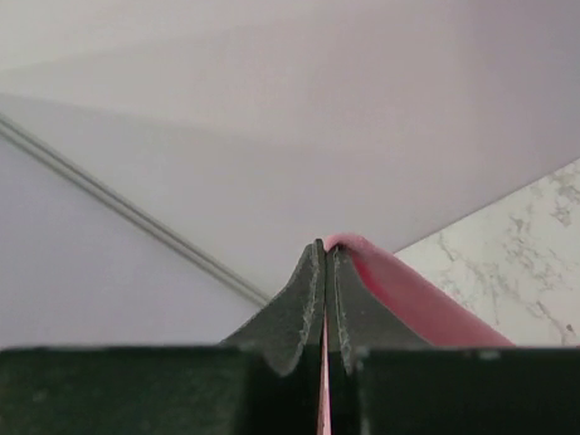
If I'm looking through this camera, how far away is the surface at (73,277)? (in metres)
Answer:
1.033
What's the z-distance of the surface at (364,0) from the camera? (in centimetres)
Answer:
71.6
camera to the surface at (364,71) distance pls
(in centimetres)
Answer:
80.1
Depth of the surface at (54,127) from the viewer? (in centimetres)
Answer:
102.8
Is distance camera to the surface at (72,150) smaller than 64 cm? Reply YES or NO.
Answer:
NO
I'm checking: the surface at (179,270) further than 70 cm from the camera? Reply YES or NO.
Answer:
YES
